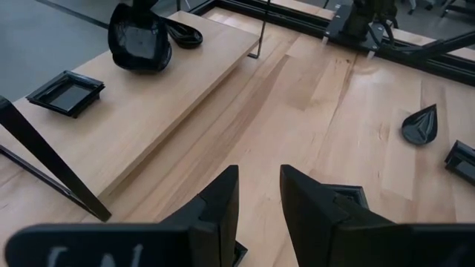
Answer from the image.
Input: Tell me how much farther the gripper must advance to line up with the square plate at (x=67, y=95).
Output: 207 mm
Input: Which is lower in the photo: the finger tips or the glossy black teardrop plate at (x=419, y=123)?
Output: the finger tips
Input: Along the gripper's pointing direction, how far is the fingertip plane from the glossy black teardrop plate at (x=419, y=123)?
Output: 279 mm
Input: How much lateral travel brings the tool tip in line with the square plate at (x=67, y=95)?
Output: left: 232 mm
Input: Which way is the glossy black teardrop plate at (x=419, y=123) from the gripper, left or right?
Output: right
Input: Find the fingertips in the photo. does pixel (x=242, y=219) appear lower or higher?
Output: lower
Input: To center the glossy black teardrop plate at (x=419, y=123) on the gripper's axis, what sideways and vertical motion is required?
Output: right: 285 mm / down: 59 mm
